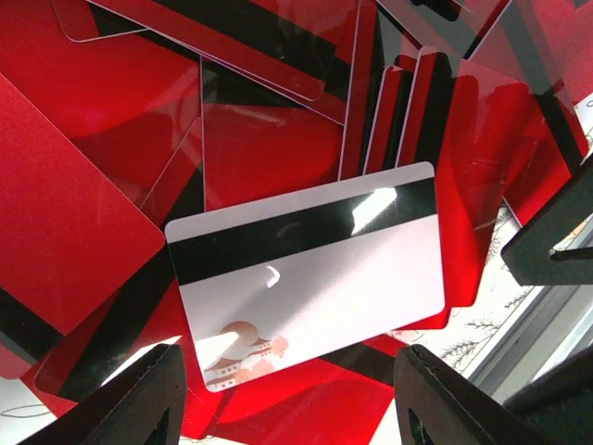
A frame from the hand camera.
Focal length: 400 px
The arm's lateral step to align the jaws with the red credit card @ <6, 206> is 6.9 cm left.
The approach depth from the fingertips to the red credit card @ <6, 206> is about 1.5 cm.
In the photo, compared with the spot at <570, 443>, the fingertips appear higher.
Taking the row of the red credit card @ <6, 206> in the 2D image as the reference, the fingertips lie below it.
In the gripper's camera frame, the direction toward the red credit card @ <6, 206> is up.
